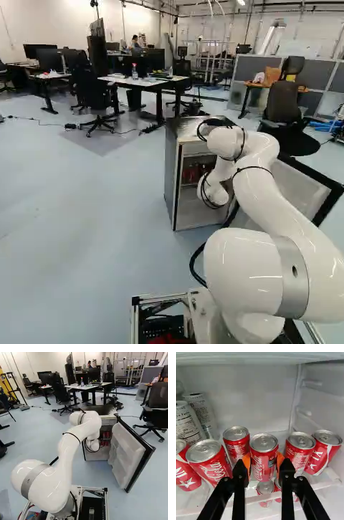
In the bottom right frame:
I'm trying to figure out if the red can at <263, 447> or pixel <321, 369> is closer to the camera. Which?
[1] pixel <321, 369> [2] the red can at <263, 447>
2
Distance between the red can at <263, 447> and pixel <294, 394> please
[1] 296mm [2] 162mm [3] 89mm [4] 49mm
1
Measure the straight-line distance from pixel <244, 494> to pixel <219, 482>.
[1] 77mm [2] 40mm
2
